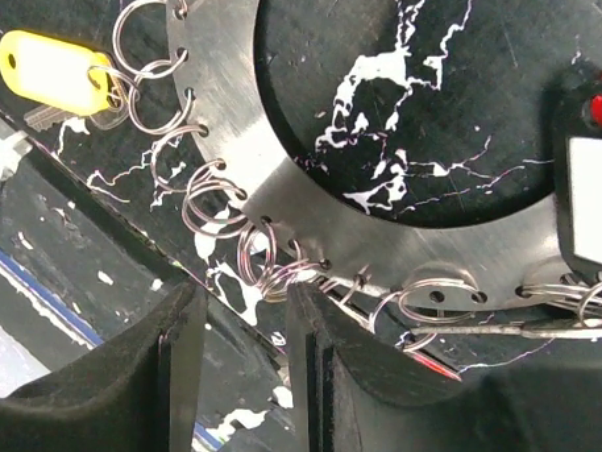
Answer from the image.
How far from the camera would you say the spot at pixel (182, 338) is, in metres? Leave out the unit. 0.116
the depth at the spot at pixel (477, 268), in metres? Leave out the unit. 0.151
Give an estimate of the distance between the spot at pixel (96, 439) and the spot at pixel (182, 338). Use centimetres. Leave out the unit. 6.2
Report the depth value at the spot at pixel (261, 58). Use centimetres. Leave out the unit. 14.4
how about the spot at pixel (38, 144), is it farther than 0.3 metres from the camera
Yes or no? no
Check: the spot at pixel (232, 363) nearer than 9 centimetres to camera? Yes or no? no
